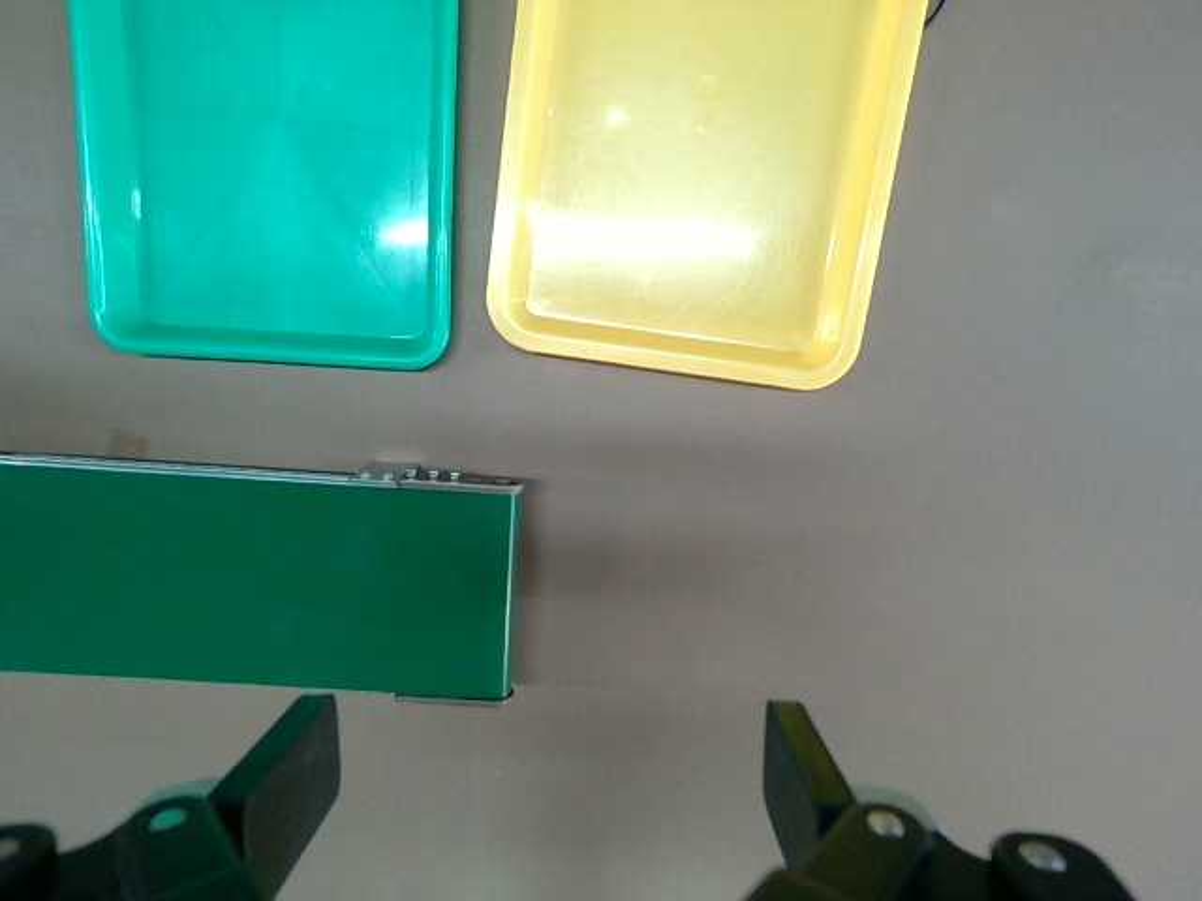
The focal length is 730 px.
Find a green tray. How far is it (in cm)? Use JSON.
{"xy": [269, 139], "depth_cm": 50.8}
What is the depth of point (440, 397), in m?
0.543
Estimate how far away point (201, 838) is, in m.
0.102
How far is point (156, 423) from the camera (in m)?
0.544
